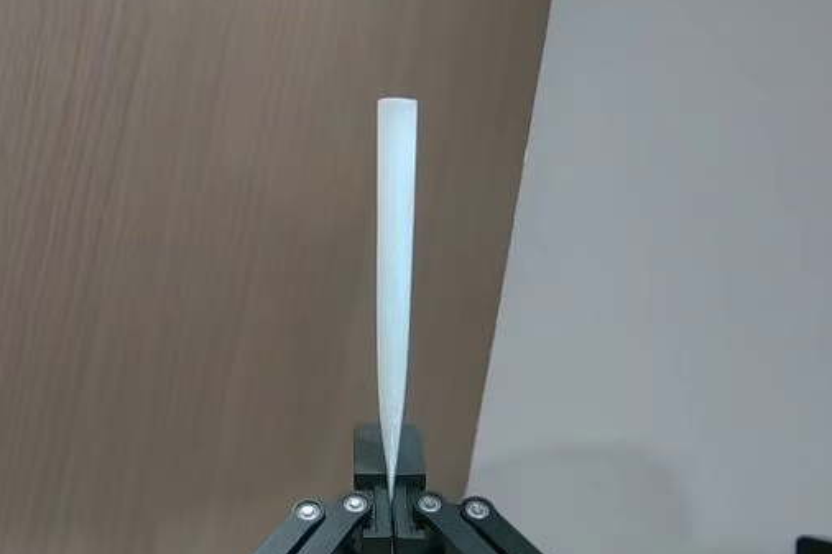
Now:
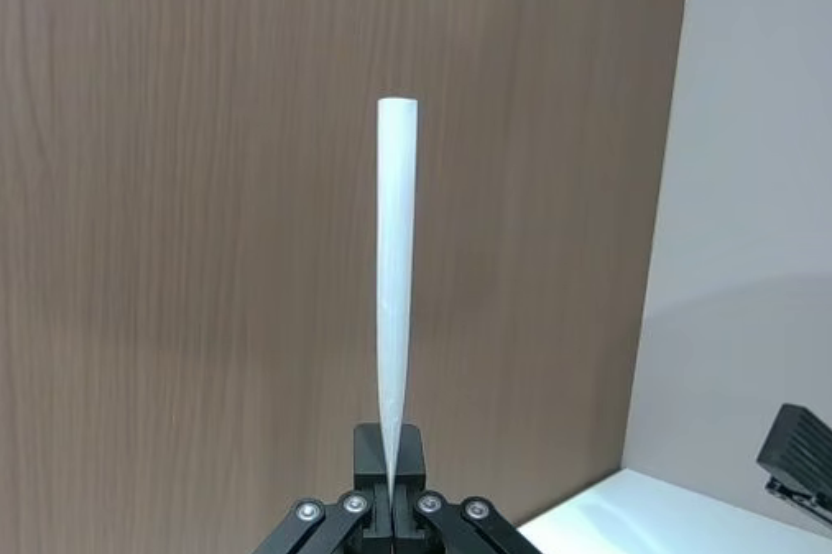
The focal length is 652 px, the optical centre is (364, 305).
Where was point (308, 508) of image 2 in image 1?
on the gripper
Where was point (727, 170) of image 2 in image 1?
[533, 346]
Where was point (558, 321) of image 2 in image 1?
hidden
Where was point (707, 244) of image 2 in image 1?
[516, 408]
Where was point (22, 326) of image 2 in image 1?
out of view
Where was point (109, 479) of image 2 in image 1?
out of view
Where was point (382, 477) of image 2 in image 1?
on the gripper
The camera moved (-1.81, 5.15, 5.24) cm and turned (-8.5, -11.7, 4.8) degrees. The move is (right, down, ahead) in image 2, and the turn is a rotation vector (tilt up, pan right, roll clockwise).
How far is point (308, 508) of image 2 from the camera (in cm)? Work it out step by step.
Match in image 1: it moves with the camera, so can't triangulate
Estimated depth ≈ 13.9 cm
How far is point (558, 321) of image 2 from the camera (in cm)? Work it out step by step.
Match in image 1: hidden, so can't triangulate
Estimated depth ≈ 54.6 cm
